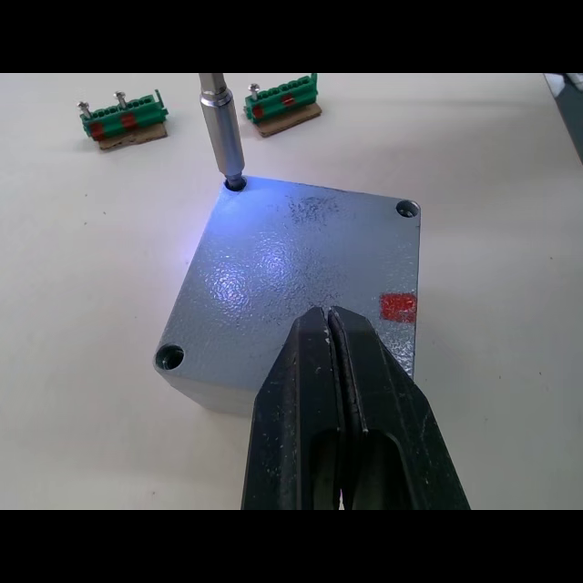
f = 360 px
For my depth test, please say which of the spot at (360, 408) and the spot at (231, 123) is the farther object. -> the spot at (231, 123)
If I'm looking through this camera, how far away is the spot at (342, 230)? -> 12.3 cm
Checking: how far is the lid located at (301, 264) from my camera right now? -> 11.6 cm
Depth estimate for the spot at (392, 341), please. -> 10.3 cm
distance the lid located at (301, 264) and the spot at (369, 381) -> 5.8 cm
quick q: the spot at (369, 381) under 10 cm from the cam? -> yes
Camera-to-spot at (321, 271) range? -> 11.5 cm
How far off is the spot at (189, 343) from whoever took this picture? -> 10.5 cm
